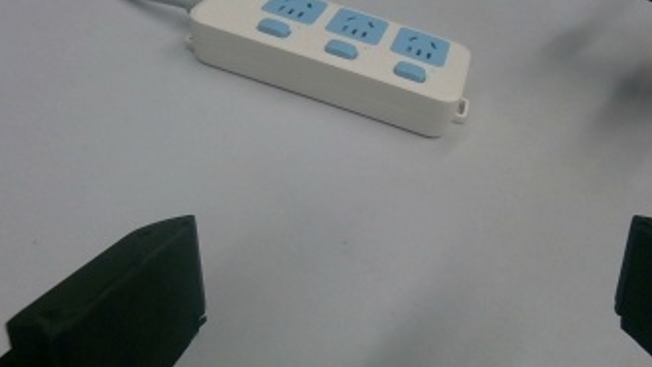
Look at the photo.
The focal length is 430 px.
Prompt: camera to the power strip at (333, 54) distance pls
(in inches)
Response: 9.7 inches

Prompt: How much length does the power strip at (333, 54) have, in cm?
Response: 16.7 centimetres

